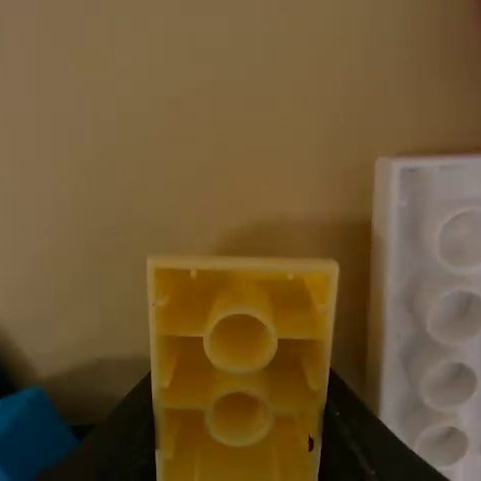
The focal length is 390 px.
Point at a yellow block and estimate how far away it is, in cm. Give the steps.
Location: (241, 374)
Opposite edges: (151, 368), (329, 368)
Span in pixels = 329 - 151 = 178 px
Actual span: about 3.3 cm
Depth = focal length * actual span / span in pixels = 390 * 3.3 / 178 = 7.2 cm
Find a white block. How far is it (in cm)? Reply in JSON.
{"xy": [454, 325], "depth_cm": 8.4}
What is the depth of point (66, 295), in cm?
9.6
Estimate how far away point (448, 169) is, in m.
0.076
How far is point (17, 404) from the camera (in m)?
0.090
